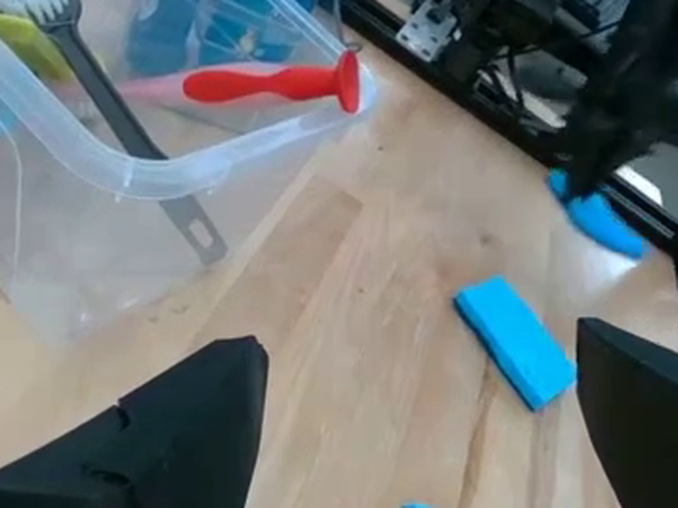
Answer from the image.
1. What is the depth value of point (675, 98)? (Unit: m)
The camera is 0.446 meters from point (675, 98).
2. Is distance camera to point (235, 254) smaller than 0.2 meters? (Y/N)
N.
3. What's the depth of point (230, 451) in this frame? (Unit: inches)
Roughly 3.5 inches from the viewpoint.
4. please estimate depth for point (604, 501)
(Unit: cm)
That's 43.4 centimeters.
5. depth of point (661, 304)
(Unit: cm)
About 66.7 centimeters from the camera.
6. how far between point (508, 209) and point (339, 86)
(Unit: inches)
My estimate is 15.4 inches.
